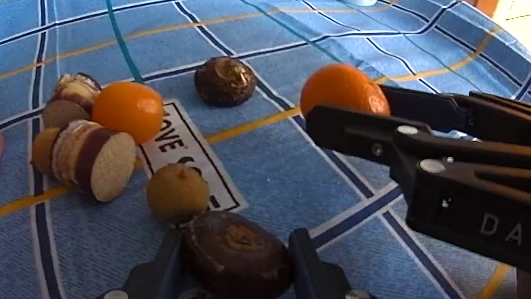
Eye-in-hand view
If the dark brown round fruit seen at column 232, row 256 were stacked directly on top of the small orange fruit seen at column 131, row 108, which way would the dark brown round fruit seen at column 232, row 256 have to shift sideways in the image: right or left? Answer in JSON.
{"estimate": "left"}

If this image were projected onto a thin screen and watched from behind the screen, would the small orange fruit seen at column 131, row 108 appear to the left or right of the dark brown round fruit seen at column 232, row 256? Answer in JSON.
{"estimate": "right"}

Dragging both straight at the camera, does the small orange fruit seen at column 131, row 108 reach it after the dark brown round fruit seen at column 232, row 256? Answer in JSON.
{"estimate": "yes"}

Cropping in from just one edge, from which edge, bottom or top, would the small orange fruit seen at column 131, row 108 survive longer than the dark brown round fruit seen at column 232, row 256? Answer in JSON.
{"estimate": "bottom"}

